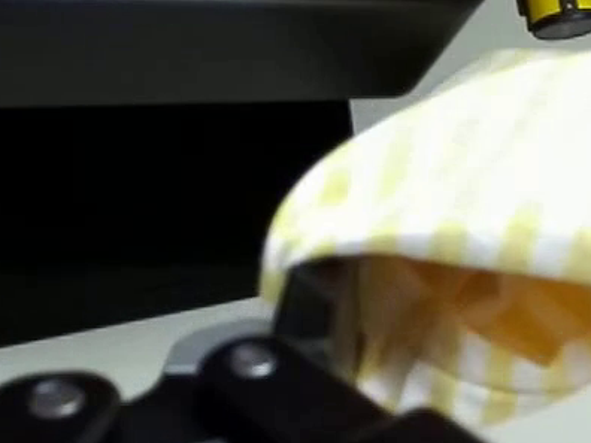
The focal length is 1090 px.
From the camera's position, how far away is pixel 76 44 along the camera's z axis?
0.182 metres

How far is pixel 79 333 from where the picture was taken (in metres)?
1.497

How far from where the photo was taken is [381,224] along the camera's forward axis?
5.56 inches

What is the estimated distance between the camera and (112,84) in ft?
0.635

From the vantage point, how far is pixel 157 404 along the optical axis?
0.398 ft

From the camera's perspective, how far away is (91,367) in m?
1.568

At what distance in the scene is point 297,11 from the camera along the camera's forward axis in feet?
0.605

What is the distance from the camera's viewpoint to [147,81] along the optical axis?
0.638 ft

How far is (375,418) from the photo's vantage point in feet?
0.338
